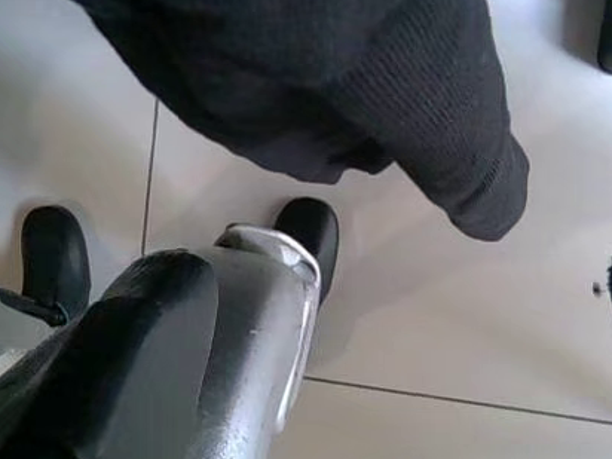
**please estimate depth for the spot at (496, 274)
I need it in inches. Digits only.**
23.0

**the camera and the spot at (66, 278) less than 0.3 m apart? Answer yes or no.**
no

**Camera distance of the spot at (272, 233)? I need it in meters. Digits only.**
0.356

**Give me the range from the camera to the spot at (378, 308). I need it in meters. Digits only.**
0.603

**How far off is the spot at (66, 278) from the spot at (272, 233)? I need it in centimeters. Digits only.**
33.3

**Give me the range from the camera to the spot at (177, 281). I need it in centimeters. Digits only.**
8.4

